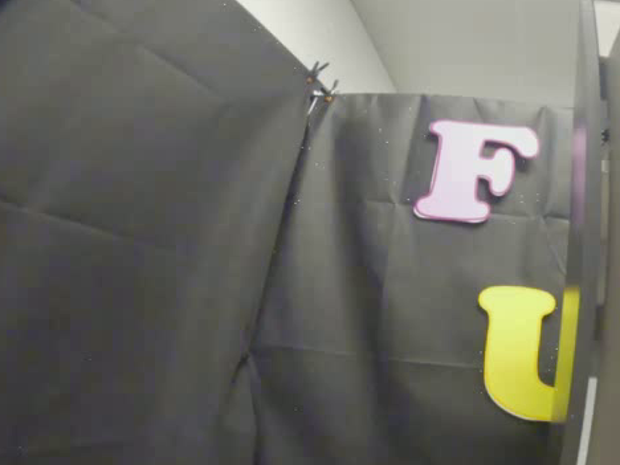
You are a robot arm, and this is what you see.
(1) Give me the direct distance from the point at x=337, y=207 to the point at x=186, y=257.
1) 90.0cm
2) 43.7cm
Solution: 2
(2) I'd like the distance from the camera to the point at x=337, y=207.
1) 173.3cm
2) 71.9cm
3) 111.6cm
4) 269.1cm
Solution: 3
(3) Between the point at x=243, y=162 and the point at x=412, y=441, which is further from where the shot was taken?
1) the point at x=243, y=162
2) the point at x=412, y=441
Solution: 1
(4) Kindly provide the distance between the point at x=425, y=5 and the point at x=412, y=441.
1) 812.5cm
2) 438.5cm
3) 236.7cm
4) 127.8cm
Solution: 3
